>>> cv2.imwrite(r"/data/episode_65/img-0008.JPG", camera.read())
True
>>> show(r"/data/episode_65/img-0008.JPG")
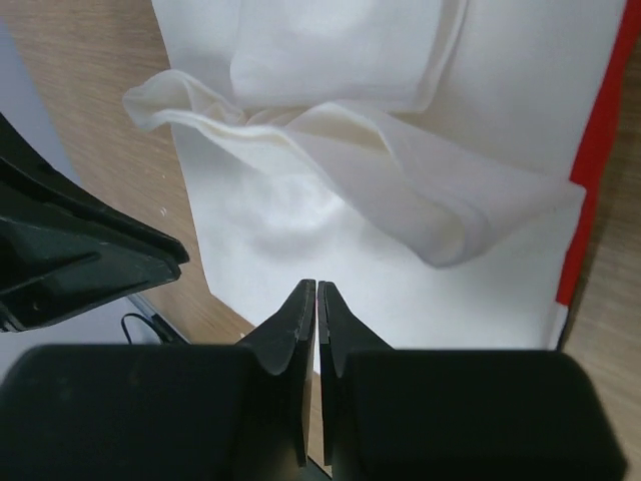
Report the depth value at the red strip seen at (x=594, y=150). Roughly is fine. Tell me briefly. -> Its depth is about 11cm.
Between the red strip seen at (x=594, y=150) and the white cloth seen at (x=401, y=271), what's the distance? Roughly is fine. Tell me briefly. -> Just about 9cm.
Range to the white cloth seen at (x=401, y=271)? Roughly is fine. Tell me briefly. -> Its depth is about 17cm.
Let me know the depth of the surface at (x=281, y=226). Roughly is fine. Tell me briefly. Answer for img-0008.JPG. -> About 22cm from the camera.
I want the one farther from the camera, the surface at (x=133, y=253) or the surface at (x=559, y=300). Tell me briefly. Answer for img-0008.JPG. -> The surface at (x=133, y=253).
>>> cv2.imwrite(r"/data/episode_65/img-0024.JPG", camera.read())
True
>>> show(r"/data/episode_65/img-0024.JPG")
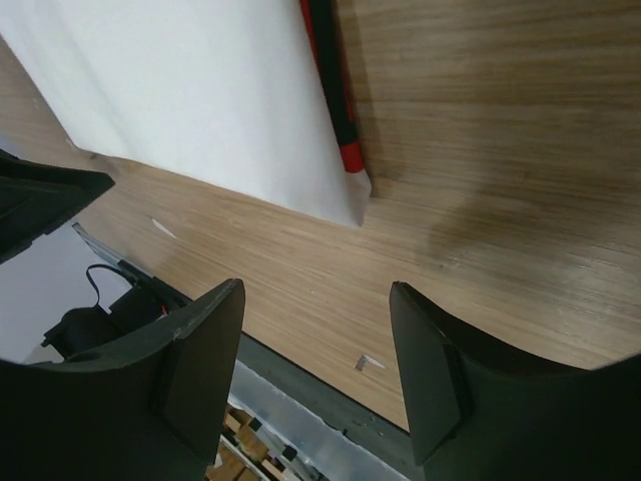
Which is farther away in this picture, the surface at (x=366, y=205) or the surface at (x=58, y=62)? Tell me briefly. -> The surface at (x=58, y=62) is farther.
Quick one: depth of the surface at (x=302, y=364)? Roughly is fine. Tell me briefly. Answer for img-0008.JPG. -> Roughly 7cm from the viewpoint.
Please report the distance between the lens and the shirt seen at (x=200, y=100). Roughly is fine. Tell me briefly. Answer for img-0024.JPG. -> That's 16cm.
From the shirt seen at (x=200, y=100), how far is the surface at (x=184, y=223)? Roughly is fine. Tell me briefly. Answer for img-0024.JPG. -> Roughly 17cm.
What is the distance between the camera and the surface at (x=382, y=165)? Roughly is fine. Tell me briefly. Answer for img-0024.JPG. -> About 13cm.
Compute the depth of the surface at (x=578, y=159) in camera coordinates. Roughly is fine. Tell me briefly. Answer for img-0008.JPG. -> Roughly 11cm from the viewpoint.
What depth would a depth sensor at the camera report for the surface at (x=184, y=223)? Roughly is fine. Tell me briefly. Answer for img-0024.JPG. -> Maybe 31cm.
